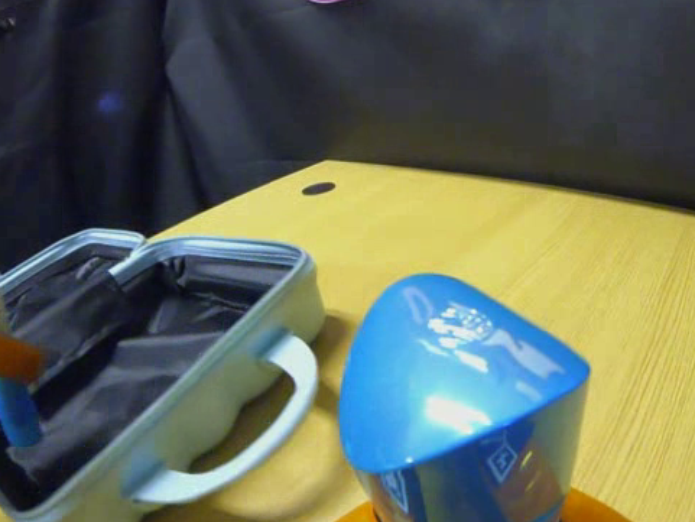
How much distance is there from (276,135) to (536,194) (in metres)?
0.56

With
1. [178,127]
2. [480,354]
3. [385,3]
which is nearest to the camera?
[480,354]

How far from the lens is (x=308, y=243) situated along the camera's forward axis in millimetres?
572

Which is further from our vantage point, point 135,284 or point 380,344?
point 135,284

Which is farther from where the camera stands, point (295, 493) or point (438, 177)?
point (438, 177)

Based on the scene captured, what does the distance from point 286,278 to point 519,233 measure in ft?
0.90

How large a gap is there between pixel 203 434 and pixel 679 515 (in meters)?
0.29

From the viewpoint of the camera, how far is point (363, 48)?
0.66 m

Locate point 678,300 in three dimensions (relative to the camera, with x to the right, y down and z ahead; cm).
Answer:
(27.0, 3.4, 31.4)

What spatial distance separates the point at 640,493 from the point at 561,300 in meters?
0.21

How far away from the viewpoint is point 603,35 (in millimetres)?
428

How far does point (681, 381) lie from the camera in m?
0.24

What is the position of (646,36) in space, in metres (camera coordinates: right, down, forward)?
(0.312, -0.304, 0.393)

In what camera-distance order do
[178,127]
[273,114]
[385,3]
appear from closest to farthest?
[385,3] → [273,114] → [178,127]

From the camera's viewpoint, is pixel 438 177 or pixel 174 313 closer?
pixel 174 313

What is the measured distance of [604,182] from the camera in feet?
1.74

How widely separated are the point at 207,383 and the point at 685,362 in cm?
32.1

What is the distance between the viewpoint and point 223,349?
286 millimetres

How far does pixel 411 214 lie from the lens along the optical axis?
0.59 metres

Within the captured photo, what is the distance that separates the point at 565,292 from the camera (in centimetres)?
36.4

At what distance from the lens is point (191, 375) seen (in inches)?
10.29

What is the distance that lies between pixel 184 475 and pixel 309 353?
12.4 centimetres

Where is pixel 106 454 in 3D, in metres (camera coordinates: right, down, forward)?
(-0.139, 0.109, 0.205)
